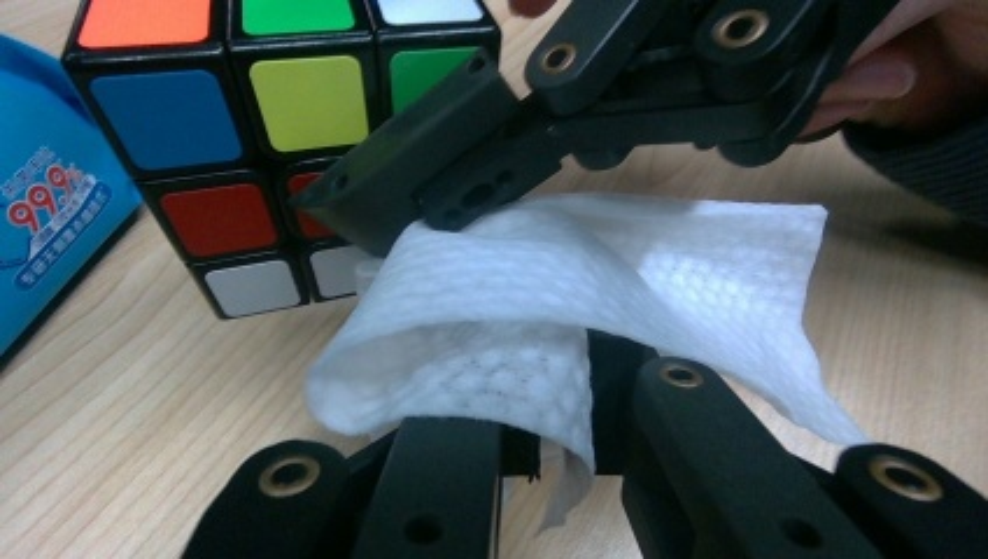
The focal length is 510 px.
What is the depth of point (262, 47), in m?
0.07
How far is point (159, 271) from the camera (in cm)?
16.5
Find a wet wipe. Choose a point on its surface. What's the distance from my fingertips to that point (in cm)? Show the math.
Where the fingertips would meet: at (537, 313), depth ≈ 11.4 cm
Wet wipe: at (607, 303), depth ≈ 7.9 cm
Ahead = object depth − fingertip depth = 7.9 − 11.4 = -3.5 cm
Right of the fingertips ≈ 0.8 cm
Down from the fingertips ≈ -0.4 cm
Total distance = √(ahead² + right² + down²) = √((-3.5)² + 0.8² + (-0.4)²) = 3.6 cm
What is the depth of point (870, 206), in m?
0.20
